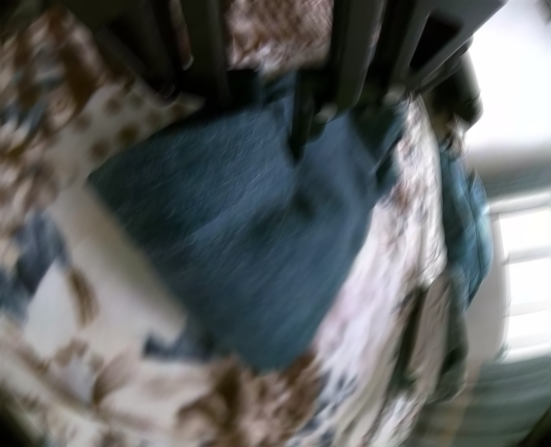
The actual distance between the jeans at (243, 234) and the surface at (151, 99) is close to 93 mm.
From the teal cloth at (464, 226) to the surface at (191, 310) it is 999 mm.
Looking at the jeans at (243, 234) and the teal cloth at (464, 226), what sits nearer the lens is the jeans.
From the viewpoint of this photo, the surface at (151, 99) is 96 mm away.
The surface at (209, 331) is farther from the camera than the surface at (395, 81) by 41 mm.
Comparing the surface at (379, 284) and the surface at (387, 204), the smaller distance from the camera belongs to the surface at (379, 284).
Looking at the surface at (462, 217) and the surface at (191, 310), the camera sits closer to the surface at (191, 310).
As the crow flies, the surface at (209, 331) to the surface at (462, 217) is 1011 mm.
